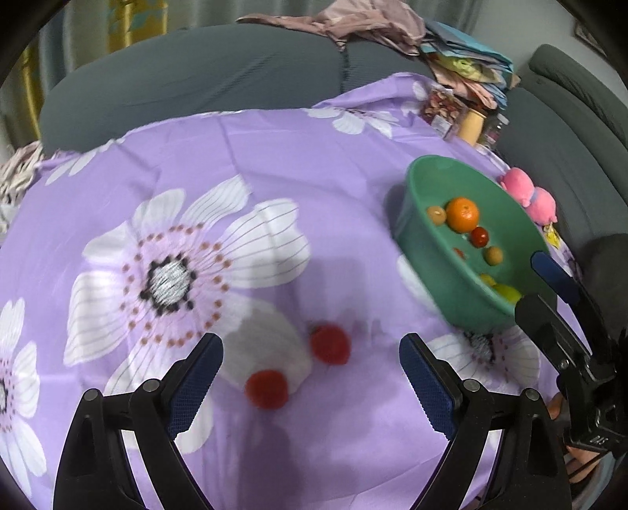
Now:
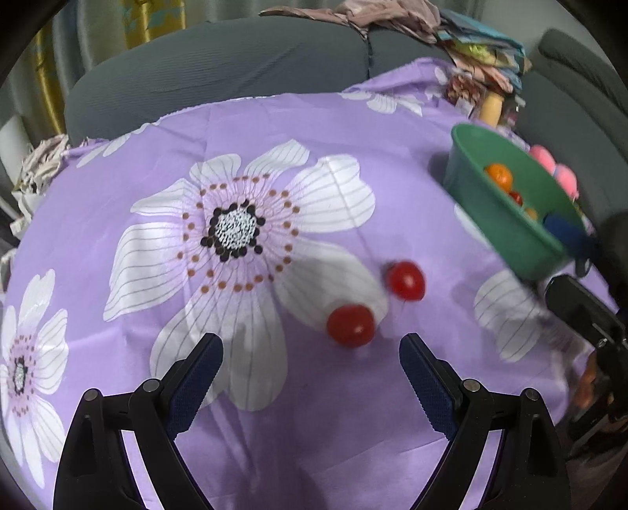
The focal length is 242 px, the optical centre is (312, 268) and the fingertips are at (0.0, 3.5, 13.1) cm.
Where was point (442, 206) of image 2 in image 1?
[384, 258]
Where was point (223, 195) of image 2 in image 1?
[160, 246]
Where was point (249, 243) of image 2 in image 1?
[182, 299]
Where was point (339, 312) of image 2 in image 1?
[256, 376]
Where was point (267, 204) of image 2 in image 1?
[199, 257]
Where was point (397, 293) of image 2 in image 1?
[320, 356]
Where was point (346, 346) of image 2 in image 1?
[263, 407]
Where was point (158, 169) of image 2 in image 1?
[112, 202]
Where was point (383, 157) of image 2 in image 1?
[330, 197]
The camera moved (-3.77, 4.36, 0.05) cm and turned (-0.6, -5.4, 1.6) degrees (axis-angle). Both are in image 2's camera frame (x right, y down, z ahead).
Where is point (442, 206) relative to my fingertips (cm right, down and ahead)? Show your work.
In image 1: (384, 258)
Lens distortion: too large to triangulate
Estimated depth: about 18.9 cm
Right of the camera: about 11.6 cm
Down from the camera: about -5.6 cm
From the fingertips = (right, down, depth) - fingertips = (11.6, -5.6, 18.9) - (0.0, 3.5, 13.1) = (11.6, -9.1, 5.8) cm
Is that point where the fingertips would close? no
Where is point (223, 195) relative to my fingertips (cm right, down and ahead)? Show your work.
In image 1: (160, 246)
Lens distortion: too large to triangulate
Estimated depth: about 18.3 cm
Right of the camera: about -7.3 cm
Down from the camera: about -6.1 cm
From the fingertips = (right, down, depth) - fingertips = (-7.3, -6.1, 18.3) - (0.0, 3.5, 13.1) = (-7.3, -9.6, 5.2) cm
Is that point where the fingertips would close? no
